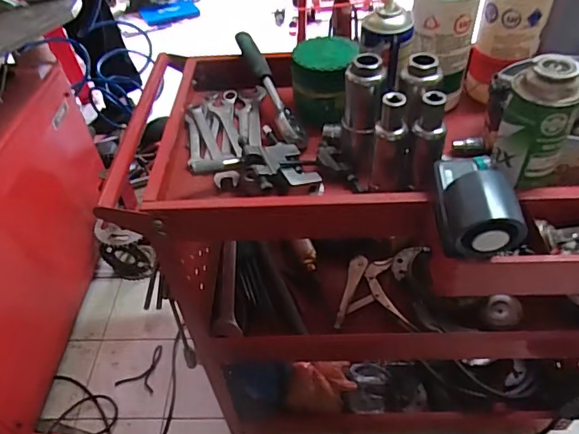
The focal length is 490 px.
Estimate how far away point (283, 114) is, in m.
0.698
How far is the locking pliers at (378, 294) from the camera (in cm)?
83.7
